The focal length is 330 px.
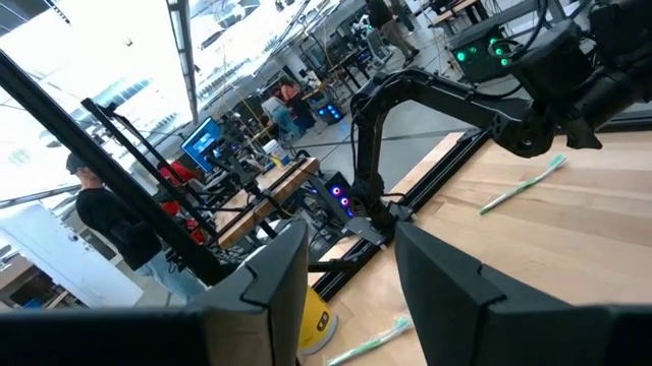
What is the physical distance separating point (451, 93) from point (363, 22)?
5.640 m

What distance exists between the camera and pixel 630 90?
0.374m

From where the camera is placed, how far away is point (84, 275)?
16.047 ft

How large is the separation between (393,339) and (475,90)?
422 millimetres

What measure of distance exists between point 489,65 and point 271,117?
131.81 inches

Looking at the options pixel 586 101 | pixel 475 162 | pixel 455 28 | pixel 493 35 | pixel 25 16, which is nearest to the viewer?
pixel 586 101

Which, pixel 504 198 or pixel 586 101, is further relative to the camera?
pixel 504 198

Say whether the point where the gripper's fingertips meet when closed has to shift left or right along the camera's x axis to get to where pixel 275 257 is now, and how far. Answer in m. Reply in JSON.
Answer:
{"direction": "left", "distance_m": 0.022}

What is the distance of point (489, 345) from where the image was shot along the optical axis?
2.30 inches

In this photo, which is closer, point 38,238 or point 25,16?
point 25,16

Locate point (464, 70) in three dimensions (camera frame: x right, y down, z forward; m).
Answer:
(1.590, -1.255, 3.744)

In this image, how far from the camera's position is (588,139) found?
40.1 centimetres

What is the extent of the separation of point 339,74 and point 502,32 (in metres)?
2.822

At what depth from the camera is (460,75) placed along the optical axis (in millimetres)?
4202

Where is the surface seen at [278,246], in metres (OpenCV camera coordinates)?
(-0.012, 0.017, 0.083)

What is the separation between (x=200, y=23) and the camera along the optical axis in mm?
4769

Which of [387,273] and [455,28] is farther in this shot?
[455,28]

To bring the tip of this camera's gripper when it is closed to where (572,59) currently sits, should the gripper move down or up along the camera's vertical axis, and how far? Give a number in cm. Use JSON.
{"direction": "up", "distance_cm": 15.8}

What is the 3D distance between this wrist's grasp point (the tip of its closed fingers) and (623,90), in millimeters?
443

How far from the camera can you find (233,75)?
5.198m

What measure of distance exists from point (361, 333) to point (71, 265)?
5.799 meters

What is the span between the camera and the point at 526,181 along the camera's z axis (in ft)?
2.144

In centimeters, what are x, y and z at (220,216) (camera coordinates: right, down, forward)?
(-75.9, 26.0, 240.0)

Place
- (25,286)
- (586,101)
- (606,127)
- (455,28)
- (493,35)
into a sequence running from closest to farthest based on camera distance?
(586,101), (606,127), (493,35), (455,28), (25,286)

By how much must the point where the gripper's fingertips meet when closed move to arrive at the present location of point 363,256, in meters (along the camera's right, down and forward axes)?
(0.082, 0.164, 0.681)

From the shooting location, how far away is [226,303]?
0.057 metres

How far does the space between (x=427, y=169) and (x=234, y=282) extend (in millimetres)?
939
